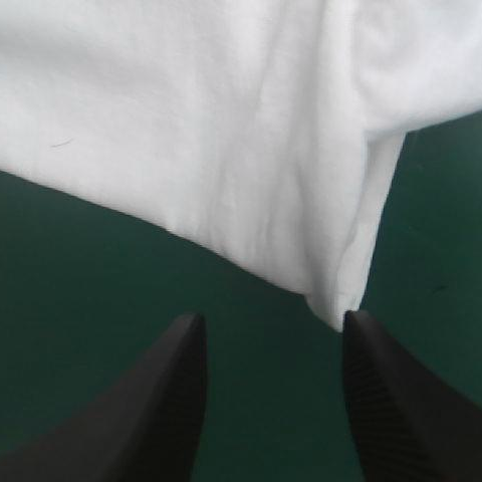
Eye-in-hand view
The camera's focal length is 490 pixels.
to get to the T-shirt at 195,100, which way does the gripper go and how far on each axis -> Left: 2.4 centimeters / up: 5.2 centimeters / forward: 6.2 centimeters
